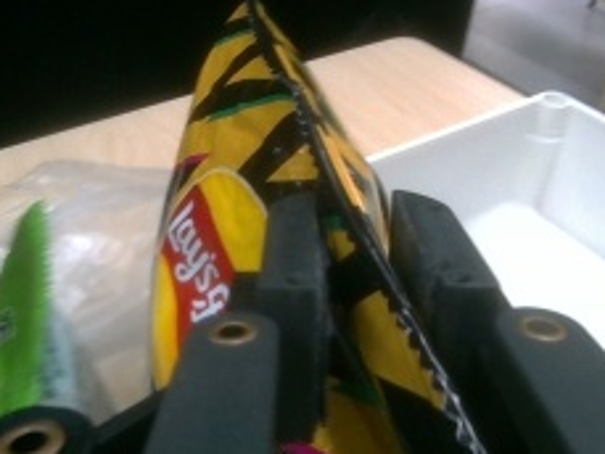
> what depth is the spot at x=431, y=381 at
Its depth is about 0.076 meters.
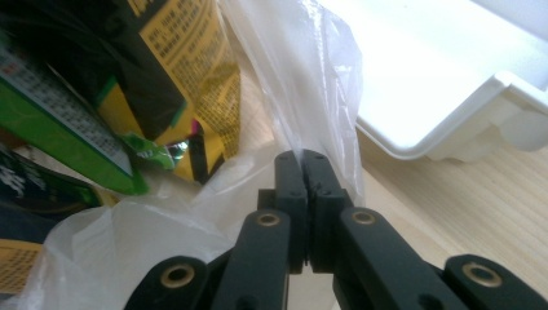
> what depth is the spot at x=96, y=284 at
Its depth is about 0.159 meters.
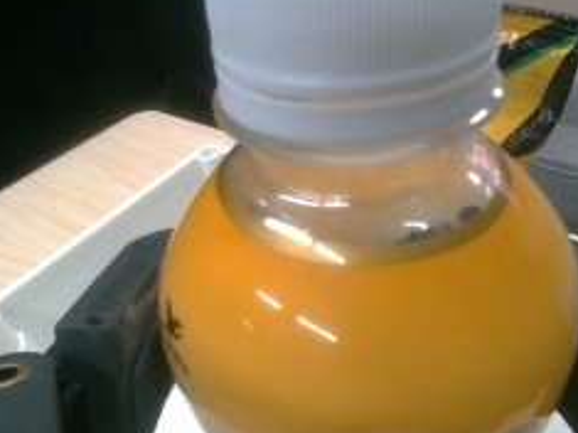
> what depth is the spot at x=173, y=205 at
Its depth is about 0.360 meters.
